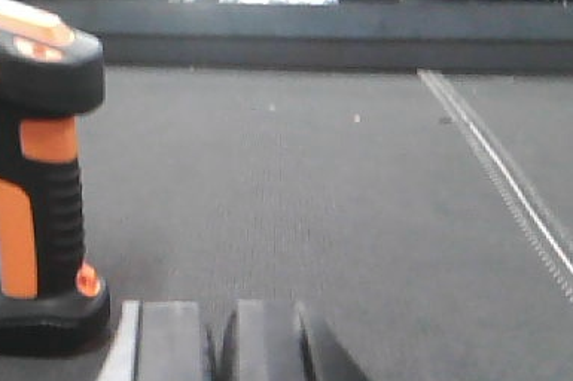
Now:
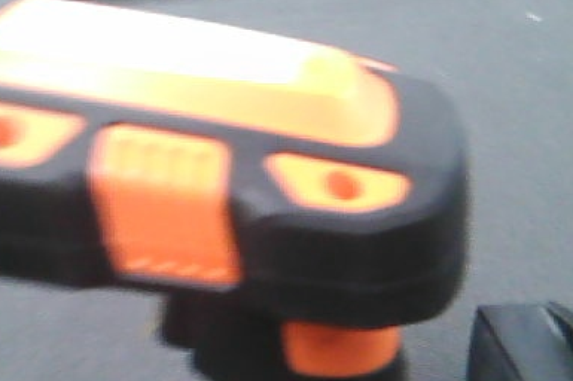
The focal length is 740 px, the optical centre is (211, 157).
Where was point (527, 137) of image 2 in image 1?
[236, 165]
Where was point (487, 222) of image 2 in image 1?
[193, 201]
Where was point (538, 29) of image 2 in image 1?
[271, 113]
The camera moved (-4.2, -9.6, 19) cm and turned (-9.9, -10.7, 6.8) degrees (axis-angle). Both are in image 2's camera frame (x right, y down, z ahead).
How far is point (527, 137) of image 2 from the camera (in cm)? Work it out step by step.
In image 1: (236, 165)
Lens distortion: small
With the camera's turn undone = (236, 165) rotated by (9.9, 10.7, -6.8) degrees = (371, 23)
Disparity in x = 371 - 527 = -156 px
Pixels from centre = 371 - 211 = 160 px
Depth = (focal length × move right - pixels from centre × move ahead) / disparity = (740 × (-4.2) - 160 × 19) / (-156) = (-3108 - 3040) / (-156) = -6148 / (-156) = 39.4 cm
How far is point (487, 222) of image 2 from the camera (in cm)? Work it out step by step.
In image 1: (193, 201)
Lens distortion: small
With the camera's turn undone = (193, 201) rotated by (9.9, 10.7, -6.8) degrees = (330, 66)
Disparity in x = 330 - 487 = -157 px
Pixels from centre = 330 - 211 = 119 px
Depth = (focal length × move right - pixels from centre × move ahead) / disparity = (740 × (-4.2) - 119 × 19) / (-157) = (-3108 - 2261) / (-157) = -5369 / (-157) = 34.2 cm
